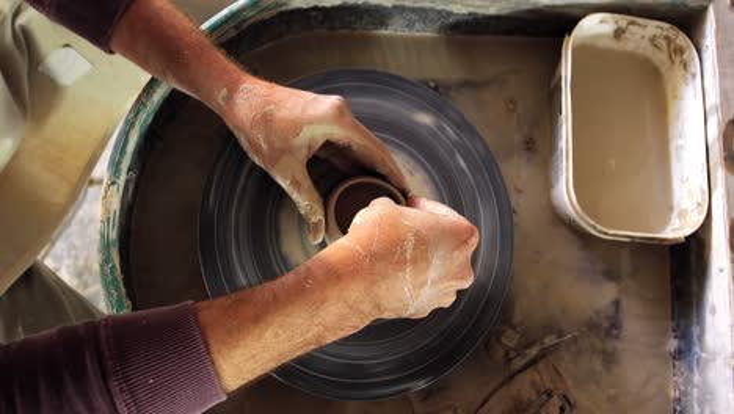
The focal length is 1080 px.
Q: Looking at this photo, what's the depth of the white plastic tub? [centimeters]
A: About 102.9 centimetres.
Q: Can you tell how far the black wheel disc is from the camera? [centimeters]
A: About 95.8 centimetres.
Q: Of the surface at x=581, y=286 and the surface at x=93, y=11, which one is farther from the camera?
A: The surface at x=581, y=286.
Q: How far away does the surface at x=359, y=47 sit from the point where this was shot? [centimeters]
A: About 103.9 centimetres.
